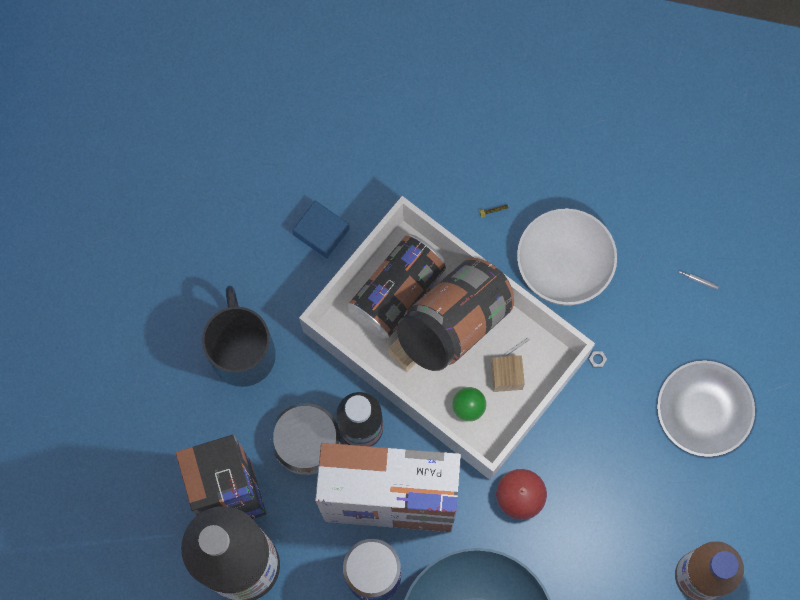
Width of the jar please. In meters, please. About 0.08 metres.
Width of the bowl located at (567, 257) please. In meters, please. About 0.12 metres.
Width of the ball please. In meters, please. About 0.04 metres.
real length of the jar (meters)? About 0.15 metres, I think.
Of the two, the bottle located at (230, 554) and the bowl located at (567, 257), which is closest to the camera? The bottle, it seems.
